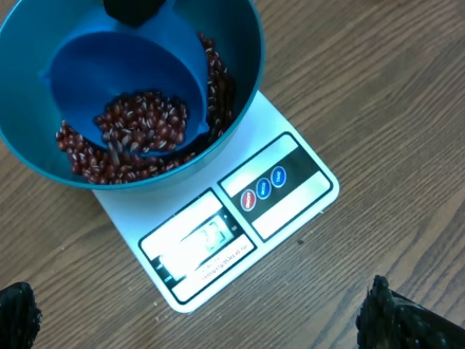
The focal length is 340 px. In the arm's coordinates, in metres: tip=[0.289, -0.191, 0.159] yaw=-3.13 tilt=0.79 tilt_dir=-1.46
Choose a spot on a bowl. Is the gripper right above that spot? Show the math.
Bowl: at (219, 12)
Where the gripper would land: (226, 300)
Offset right in the picture ≈ 0.001 m
Offset up in the picture ≈ 0.190 m
Picture right, in the arm's axes = (cos(yaw), sin(yaw)) = (cos(-3.13), sin(-3.13)) = (-1.000, -0.012)
Picture up, in the arm's axes = (-sin(yaw), cos(yaw)) = (0.012, -1.000)
Move = offset right × picture right + offset up × picture up = 0.001 × (-1.000, -0.012) + 0.190 × (0.012, -1.000) = (0.001, -0.190) m
New position = tip + move = (0.289, -0.191) + (0.001, -0.190) = (0.290, -0.381) m
Distance to move = √(0.001² + (-0.190)²) = 0.190 m
Lined up (within 0.02 m)? 0.190 ≥ 0.02, so no
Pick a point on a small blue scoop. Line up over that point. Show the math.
Small blue scoop: at (115, 59)
Where the gripper would land: (226, 300)
Offset right in the picture ≈ -0.051 m
Offset up in the picture ≈ 0.118 m
Picture right, in the arm's axes = (cos(yaw), sin(yaw)) = (cos(-3.13), sin(-3.13)) = (-1.000, -0.012)
Picture up, in the arm's axes = (-sin(yaw), cos(yaw)) = (0.012, -1.000)
Move = offset right × picture right + offset up × picture up = -0.051 × (-1.000, -0.012) + 0.118 × (0.012, -1.000) = (0.052, -0.117) m
New position = tip + move = (0.289, -0.191) + (0.052, -0.117) = (0.341, -0.308) m
Distance to move = √(0.052² + (-0.117)²) = 0.128 m
Lined up to begin with (within 0.02 m)? 0.128 ≥ 0.02, so no
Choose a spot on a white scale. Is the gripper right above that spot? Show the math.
White scale: at (200, 226)
Where the gripper would land: (226, 300)
Offset right in the picture ≈ -0.017 m
Offset up in the picture ≈ 0.051 m
Picture right, in the arm's axes = (cos(yaw), sin(yaw)) = (cos(-3.13), sin(-3.13)) = (-1.000, -0.012)
Picture up, in the arm's axes = (-sin(yaw), cos(yaw)) = (0.012, -1.000)
Move = offset right × picture right + offset up × picture up = -0.017 × (-1.000, -0.012) + 0.051 × (0.012, -1.000) = (0.018, -0.051) m
New position = tip + move = (0.289, -0.191) + (0.018, -0.051) = (0.307, -0.242) m
Distance to move = √(0.018² + (-0.051)²) = 0.054 m
Lined up (within 0.02 m)? 0.054 ≥ 0.02, so no
